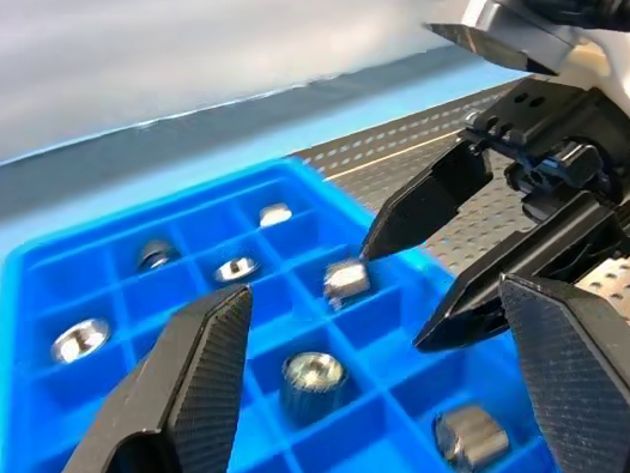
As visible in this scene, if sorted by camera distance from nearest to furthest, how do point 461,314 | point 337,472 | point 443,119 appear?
point 461,314 → point 337,472 → point 443,119

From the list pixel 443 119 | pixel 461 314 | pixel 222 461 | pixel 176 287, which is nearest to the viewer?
pixel 222 461

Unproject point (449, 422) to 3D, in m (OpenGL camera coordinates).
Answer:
(0.066, -0.091, -0.229)

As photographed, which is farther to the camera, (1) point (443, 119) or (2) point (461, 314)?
(1) point (443, 119)

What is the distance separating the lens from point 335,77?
72.8 centimetres

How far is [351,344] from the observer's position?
292 mm

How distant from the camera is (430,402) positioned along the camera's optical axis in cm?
25.6

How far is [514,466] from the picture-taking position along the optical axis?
0.640 feet

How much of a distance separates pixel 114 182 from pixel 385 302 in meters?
0.38

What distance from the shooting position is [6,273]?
1.053 feet

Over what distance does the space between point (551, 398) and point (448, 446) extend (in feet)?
0.53

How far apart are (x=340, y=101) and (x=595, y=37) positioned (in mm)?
544

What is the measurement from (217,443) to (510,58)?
0.493ft

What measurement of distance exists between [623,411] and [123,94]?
0.65 m

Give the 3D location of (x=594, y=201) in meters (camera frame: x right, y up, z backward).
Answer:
(0.096, 0.012, -0.157)

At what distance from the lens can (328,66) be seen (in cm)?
71.0

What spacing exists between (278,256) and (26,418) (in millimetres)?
177

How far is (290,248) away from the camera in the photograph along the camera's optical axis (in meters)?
0.37

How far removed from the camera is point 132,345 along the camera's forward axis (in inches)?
11.10

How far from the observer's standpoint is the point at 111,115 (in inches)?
24.02

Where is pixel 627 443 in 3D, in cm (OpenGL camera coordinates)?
(4.2, -2.8, -6.2)

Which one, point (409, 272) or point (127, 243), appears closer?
point (409, 272)
